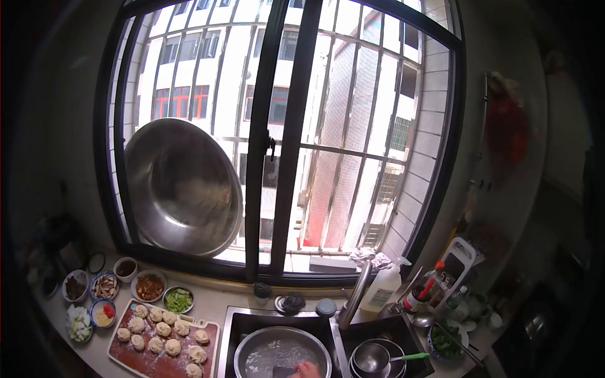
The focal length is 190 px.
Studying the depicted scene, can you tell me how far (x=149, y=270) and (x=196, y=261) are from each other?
0.240 m

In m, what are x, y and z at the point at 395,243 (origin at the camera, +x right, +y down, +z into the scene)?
(0.499, 0.256, 0.928)

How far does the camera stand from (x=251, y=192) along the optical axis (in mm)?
545

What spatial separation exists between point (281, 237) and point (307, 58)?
591 millimetres

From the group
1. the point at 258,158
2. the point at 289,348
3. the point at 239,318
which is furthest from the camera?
the point at 239,318

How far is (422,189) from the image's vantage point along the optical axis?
76.0 centimetres

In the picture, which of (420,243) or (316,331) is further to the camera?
(420,243)

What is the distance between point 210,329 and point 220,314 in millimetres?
82

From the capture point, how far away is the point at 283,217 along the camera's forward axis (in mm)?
640

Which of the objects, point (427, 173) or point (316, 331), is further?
point (427, 173)

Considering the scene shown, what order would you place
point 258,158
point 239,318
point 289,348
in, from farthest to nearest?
point 239,318, point 289,348, point 258,158

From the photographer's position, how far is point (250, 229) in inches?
23.31

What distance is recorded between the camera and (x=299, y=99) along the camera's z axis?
1.641 ft

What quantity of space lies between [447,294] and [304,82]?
3.170 ft

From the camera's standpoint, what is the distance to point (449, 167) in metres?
0.585

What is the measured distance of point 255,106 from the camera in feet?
1.498

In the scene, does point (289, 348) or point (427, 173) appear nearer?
point (289, 348)

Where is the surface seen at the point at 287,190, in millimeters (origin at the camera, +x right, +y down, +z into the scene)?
(-47, -16, 610)

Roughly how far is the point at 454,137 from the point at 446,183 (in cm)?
18.4

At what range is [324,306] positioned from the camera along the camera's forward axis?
2.170ft

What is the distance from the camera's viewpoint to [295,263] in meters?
0.863

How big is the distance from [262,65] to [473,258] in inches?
37.31

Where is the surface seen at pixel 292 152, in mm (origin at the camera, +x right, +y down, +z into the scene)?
(-29, -126, 560)
